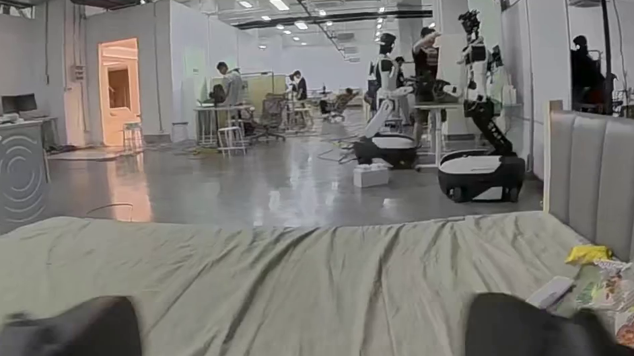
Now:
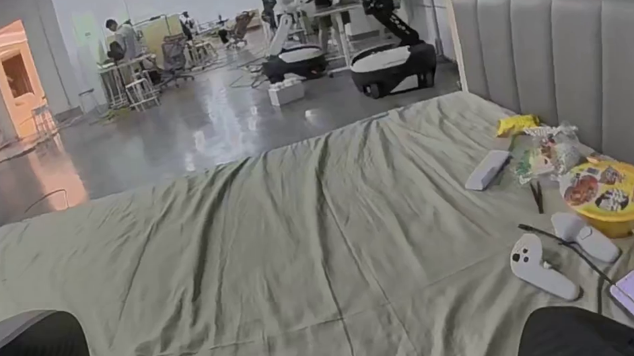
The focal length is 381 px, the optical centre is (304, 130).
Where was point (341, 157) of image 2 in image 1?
[408, 250]
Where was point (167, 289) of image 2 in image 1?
[202, 324]
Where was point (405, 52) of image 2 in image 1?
[496, 161]
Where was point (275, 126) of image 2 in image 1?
[351, 206]
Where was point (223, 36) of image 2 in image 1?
[323, 106]
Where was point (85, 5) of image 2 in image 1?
[200, 42]
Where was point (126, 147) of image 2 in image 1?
[202, 185]
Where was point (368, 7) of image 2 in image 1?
[468, 109]
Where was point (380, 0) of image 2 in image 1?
[482, 104]
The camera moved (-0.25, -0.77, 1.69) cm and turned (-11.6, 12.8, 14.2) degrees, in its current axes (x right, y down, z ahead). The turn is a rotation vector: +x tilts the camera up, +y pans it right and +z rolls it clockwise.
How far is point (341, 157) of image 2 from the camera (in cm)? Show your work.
Match in image 1: (408, 250)
Lens distortion: too large to triangulate
Depth ≈ 106.8 cm
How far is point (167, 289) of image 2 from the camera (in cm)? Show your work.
Match in image 1: (202, 324)
Lens distortion: too large to triangulate
Depth ≈ 68.5 cm
